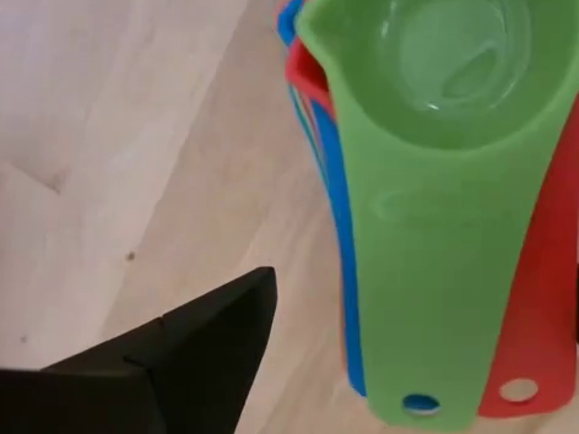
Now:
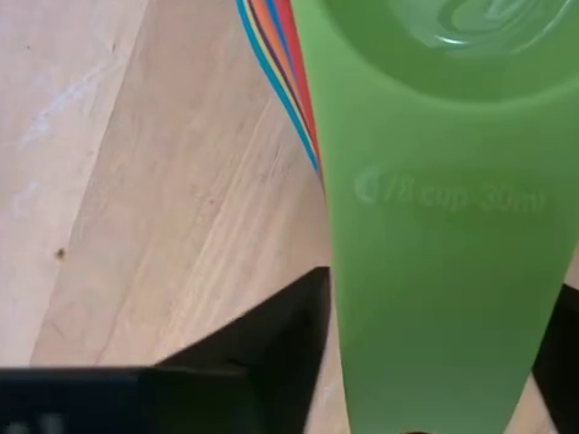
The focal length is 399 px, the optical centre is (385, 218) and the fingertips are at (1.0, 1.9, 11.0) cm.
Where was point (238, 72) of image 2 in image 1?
[284, 117]
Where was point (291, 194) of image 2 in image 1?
[319, 211]
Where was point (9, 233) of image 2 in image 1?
[91, 242]
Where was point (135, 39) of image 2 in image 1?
[206, 91]
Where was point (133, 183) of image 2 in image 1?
[195, 201]
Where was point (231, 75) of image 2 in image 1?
[279, 117]
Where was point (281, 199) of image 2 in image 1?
[311, 215]
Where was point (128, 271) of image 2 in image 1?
[183, 272]
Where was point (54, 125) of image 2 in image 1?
[137, 154]
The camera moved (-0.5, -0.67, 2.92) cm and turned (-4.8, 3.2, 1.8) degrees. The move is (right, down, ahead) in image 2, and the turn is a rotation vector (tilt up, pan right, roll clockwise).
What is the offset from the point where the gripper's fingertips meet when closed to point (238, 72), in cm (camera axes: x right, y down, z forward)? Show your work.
In image 1: (284, 117)
Lens distortion: small
Corrected for the turn = (284, 117) rotated by (4.8, -3.2, -1.8) degrees = (253, 82)
Disparity in x = 253 − 238 = 15 px
Pixels from centre = 253 − 385 = -132 px
Depth = (focal length × move right − pixels from centre × move ahead) ÷ disparity = (399 × (-0.5) − (-132) × 2.92) ÷ 15 = (-199.5 − (-385.44)) ÷ 15 = 185.94 ÷ 15 = 12.4 cm
Right of the camera = (x − centre x) × depth ÷ focal length = (238 − 385) × 12.4 ÷ 399 = -4.6 cm
Down from the camera = (y − centre y) × depth ÷ focal length = (72 − 218) × 12.4 ÷ 399 = -4.5 cm
From the fingertips = (right, down, depth) − fingertips = (-4.6, -4.5, 12.4) − (1.0, 1.9, 11.0) = (-5.6, -6.4, 1.4) cm
Between the fingers? no
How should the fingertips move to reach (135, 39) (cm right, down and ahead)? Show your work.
In image 1: (206, 91)
Lens distortion: small
Corrected for the turn = (206, 91) rotated by (4.8, -3.2, -1.8) degrees = (168, 55)
Disparity in x = 168 − 135 = 33 px
Pixels from centre = 168 − 385 = -217 px
Depth = (focal length × move right − pixels from centre × move ahead) ÷ disparity = (399 × (-0.5) − (-217) × 2.92) ÷ 33 = (-199.5 − (-633.64)) ÷ 33 = 434.14 ÷ 33 = 13.2 cm
Right of the camera ≈ -8.4 cm
Down from the camera ≈ -6.0 cm
From the fingertips = (right, down, depth) − fingertips = (-8.4, -6.0, 13.2) − (1.0, 1.9, 11.0) = (-9.4, -7.9, 2.2) cm
Between the fingers? no
